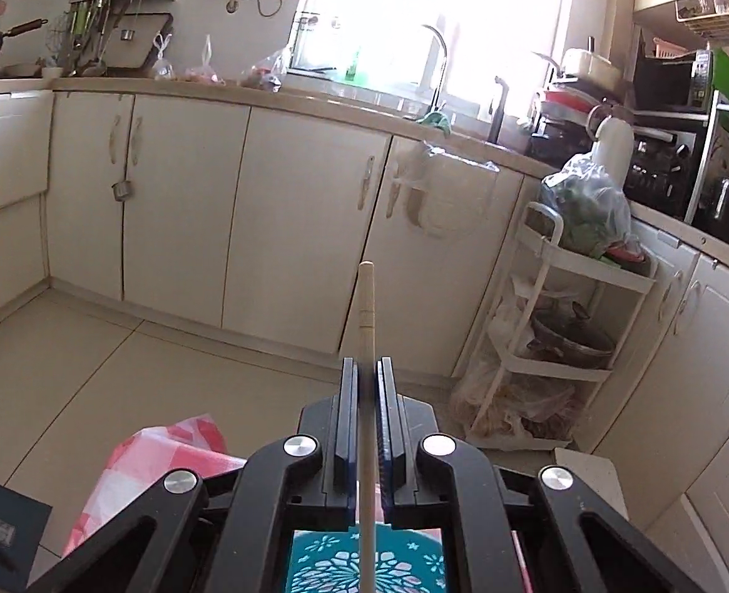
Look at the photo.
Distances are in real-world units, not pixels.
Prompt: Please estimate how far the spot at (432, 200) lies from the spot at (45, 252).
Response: 128.8 cm.

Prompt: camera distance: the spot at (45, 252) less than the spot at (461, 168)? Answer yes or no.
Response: No.

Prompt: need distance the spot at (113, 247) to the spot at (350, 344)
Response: 80.4 cm.

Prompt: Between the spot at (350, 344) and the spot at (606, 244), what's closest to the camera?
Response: The spot at (606, 244).

